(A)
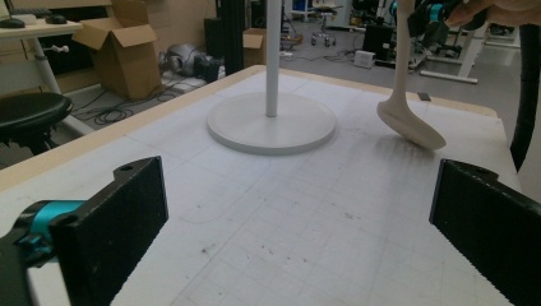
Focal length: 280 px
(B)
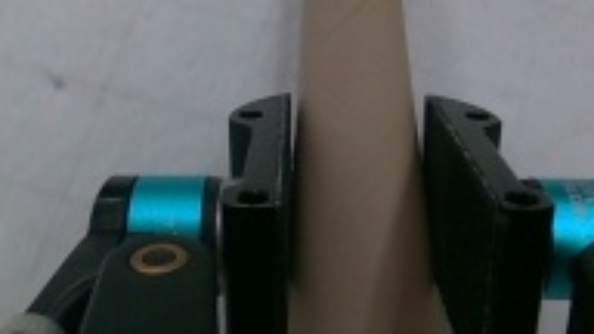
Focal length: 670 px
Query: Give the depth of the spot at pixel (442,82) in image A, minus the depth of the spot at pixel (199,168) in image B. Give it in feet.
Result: 8.7 feet
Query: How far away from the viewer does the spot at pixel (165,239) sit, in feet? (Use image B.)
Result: 0.2 feet
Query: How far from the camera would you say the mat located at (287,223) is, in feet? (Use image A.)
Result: 0.9 feet
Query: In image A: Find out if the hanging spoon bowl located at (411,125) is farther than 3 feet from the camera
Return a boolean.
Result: False
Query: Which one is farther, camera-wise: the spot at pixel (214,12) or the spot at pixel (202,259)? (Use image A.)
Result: The spot at pixel (214,12)
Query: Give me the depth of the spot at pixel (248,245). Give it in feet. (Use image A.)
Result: 0.8 feet
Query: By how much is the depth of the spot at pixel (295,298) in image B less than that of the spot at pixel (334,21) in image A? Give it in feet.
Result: 14.0 feet
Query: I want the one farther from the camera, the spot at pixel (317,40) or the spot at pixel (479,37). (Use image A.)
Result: The spot at pixel (317,40)
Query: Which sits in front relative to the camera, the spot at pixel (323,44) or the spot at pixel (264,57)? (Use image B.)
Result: The spot at pixel (323,44)
